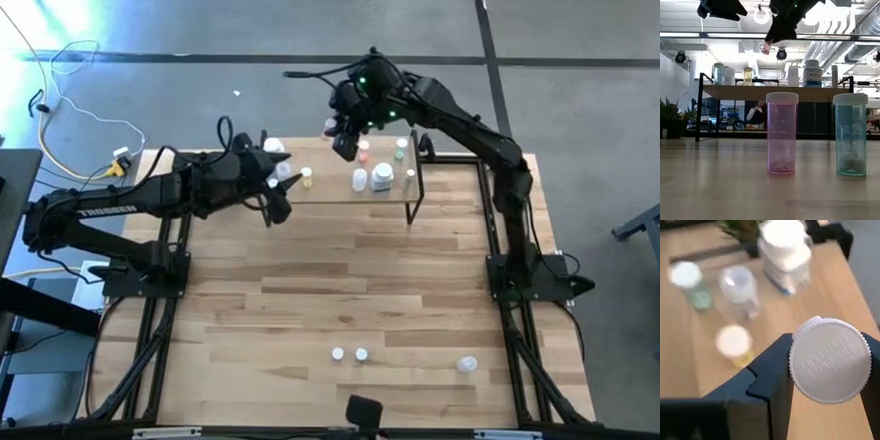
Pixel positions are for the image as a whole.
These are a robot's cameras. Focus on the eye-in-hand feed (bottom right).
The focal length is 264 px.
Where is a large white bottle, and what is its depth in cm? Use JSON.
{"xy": [784, 248], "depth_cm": 24.1}
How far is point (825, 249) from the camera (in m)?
0.34
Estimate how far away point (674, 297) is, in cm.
46.0
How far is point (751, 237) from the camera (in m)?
0.42
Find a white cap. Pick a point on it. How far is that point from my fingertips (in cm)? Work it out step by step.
Where the fingertips would meet: at (827, 343), depth ≈ 10.9 cm
White cap: at (830, 358), depth ≈ 8.3 cm
Forward = object depth - fingertip depth = 8.3 - 10.9 = -2.6 cm
Right of the fingertips ≈ -0.1 cm
Down from the fingertips ≈ 0.0 cm
Total distance = √(forward² + right² + down²) = √((-2.6)² + (-0.1)² + 0.0²) = 2.6 cm
